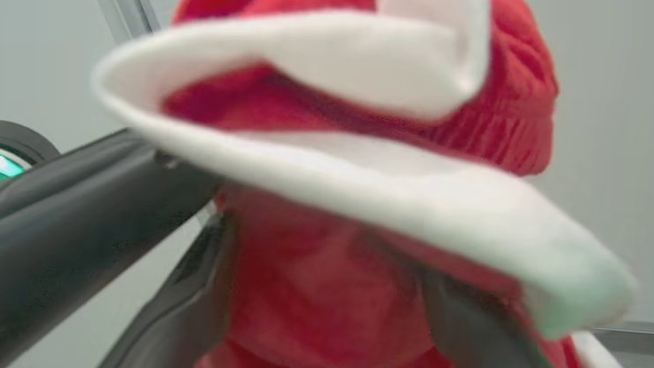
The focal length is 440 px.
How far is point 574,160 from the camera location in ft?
1.80

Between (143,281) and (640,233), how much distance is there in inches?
27.67

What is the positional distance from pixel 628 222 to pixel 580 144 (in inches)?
4.63

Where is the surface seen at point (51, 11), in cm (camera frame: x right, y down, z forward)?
(-38.4, -24.2, 58.4)

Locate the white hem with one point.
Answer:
[365,182]

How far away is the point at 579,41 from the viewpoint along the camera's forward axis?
49.1cm

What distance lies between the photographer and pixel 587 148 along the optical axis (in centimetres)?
53.5

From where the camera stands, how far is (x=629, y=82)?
485 millimetres

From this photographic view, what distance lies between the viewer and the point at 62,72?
59.5 cm

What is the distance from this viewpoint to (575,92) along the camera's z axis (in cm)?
51.6

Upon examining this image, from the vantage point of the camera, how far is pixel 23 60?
22.78 inches

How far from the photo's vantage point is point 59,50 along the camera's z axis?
591mm

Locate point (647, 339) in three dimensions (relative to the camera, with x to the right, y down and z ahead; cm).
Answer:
(44.1, 21.4, 59.7)
